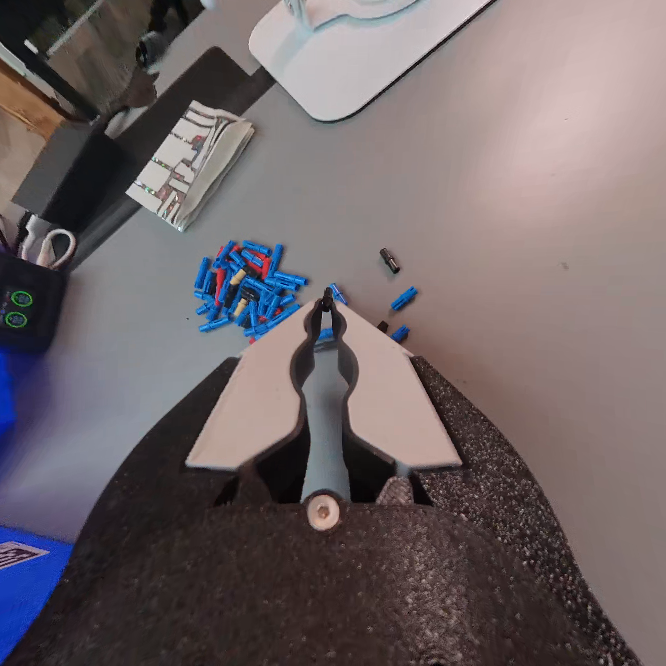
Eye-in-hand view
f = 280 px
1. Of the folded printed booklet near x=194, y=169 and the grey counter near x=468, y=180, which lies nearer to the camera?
grey counter
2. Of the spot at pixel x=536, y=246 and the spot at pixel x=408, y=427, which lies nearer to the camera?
spot at pixel x=408, y=427
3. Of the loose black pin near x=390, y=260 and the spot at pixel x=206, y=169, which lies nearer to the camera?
loose black pin near x=390, y=260
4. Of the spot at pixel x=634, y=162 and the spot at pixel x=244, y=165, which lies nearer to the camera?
spot at pixel x=634, y=162
